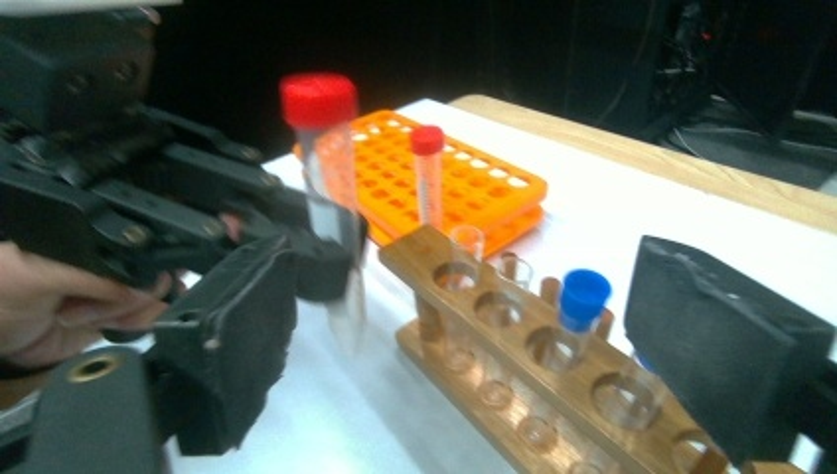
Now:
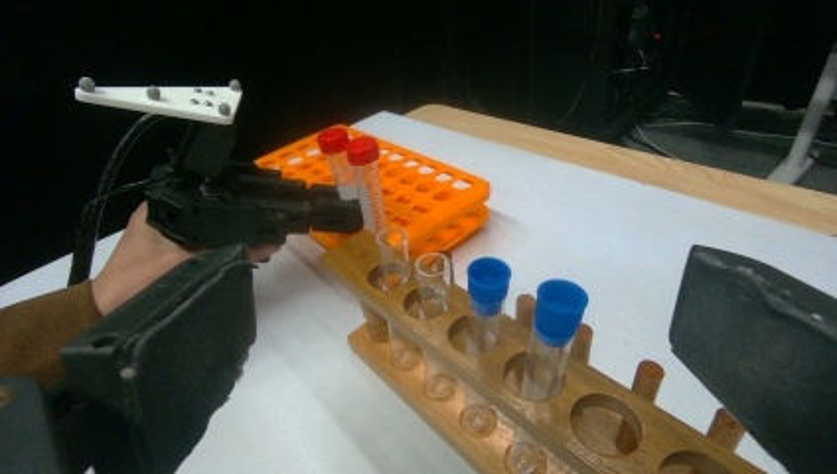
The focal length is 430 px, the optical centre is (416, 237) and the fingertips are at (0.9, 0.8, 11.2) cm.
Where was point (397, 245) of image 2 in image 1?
[470, 245]
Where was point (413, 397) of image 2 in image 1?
[464, 401]
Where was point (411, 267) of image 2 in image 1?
[483, 269]
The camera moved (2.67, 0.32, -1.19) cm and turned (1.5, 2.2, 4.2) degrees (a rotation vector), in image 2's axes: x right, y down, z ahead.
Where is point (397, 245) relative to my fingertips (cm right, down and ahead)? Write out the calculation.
Same point in image 1: (470, 245)
Lens distortion: small
With the camera's turn undone = (470, 245) rotated by (-1.5, -2.2, -4.2) degrees = (454, 253)
Parallax in x = 454 - 397 = 57 px
Pixels from centre = 454 - 416 = 38 px
Depth = (focal length * move right - pixels from centre * move ahead) / parallax = (430 * 2.67 - 38 * (-1.19)) / 57 = (1148.1 - (-45.22)) / 57 = 1193.32 / 57 = 20.9 cm
Right of the camera = (x - centre x) * depth / focal length = (397 - 416) * 20.9 / 430 = -0.9 cm
Down from the camera = (y - centre y) * depth / focal length = (245 - 237) * 20.9 / 430 = 0.4 cm
Offset = (right, down, depth) - fingertips = (-0.9, 0.4, 20.9) - (0.9, 0.8, 11.2) = (-1.8, -0.4, 9.7) cm
Would the fingertips close on that exact spot? no
